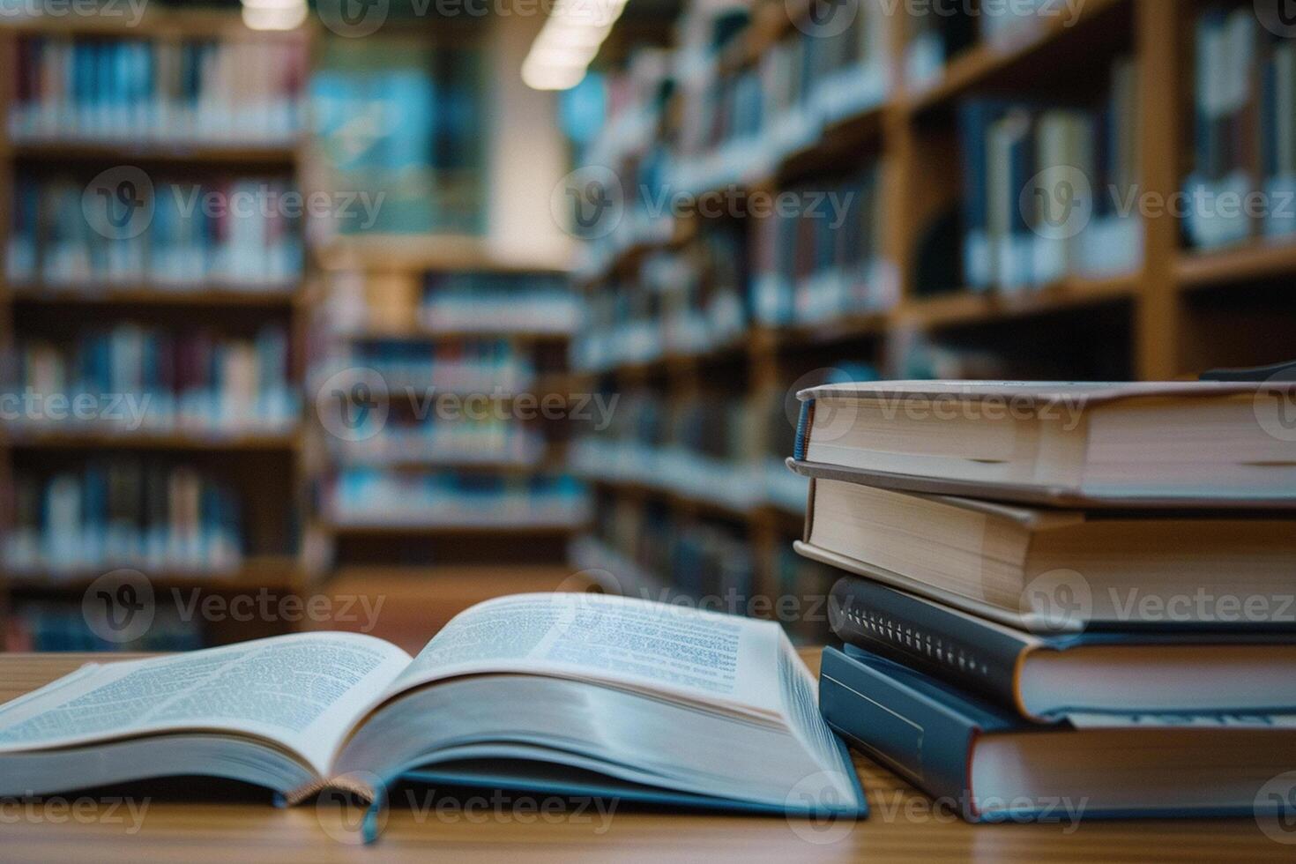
* **range the book spine at 927,637 to the open book page at 612,648 (millimetres):** 135
* **distant one of the open book page at 612,648, pixel 1174,260:** pixel 1174,260
* **measured distance pixel 1209,484 to pixel 1191,311 (millimetres):** 256
* **pixel 1209,484 distance to camera (millimetres):** 678
* **pixel 1174,260 to pixel 624,724 straight line (millimetres):** 435
